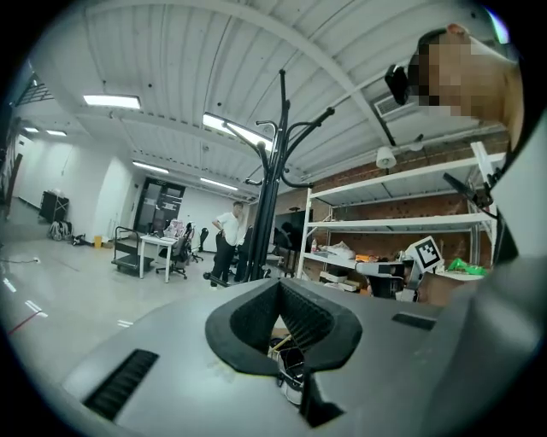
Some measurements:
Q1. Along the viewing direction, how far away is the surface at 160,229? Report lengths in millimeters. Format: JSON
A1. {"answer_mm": 2193}

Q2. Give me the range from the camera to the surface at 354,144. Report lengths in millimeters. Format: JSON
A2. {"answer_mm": 1845}

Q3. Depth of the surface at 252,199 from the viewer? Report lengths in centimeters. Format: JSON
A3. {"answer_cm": 561.2}

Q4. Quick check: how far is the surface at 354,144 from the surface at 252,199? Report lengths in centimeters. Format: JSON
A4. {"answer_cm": 447.4}

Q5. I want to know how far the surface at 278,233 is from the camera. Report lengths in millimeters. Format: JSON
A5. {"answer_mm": 2860}

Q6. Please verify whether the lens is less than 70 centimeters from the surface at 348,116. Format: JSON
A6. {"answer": false}

